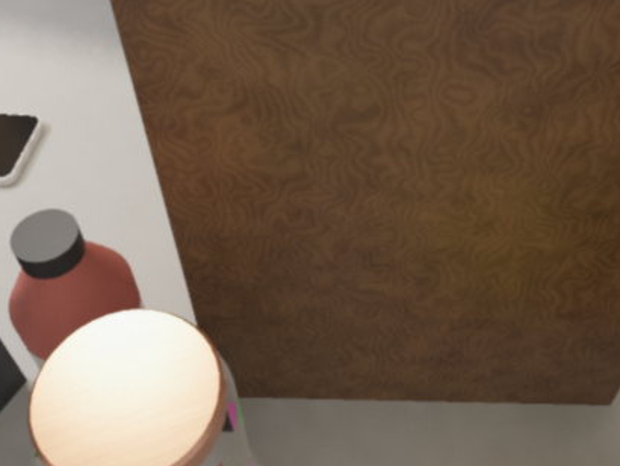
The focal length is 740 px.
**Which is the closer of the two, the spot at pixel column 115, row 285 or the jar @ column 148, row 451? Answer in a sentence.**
Comparing the spot at pixel column 115, row 285 and the jar @ column 148, row 451, the smaller distance from the camera belongs to the jar @ column 148, row 451.

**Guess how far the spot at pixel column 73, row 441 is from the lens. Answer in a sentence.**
Seen from the camera, the spot at pixel column 73, row 441 lies at a depth of 27.4 cm.

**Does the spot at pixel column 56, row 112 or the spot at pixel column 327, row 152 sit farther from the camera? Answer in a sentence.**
Given the spot at pixel column 56, row 112 and the spot at pixel column 327, row 152, the farther one from the lens is the spot at pixel column 56, row 112.

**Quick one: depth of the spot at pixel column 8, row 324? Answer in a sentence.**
The spot at pixel column 8, row 324 appears at a camera distance of 47.6 cm.

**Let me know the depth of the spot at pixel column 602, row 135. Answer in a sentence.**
In camera coordinates, the spot at pixel column 602, row 135 has a depth of 26.7 cm.

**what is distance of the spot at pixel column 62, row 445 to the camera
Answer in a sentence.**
The distance from the camera to the spot at pixel column 62, row 445 comes out to 27.3 cm.

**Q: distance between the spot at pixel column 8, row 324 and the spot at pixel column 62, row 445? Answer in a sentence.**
A straight line from the spot at pixel column 8, row 324 to the spot at pixel column 62, row 445 would be 22.8 cm long.

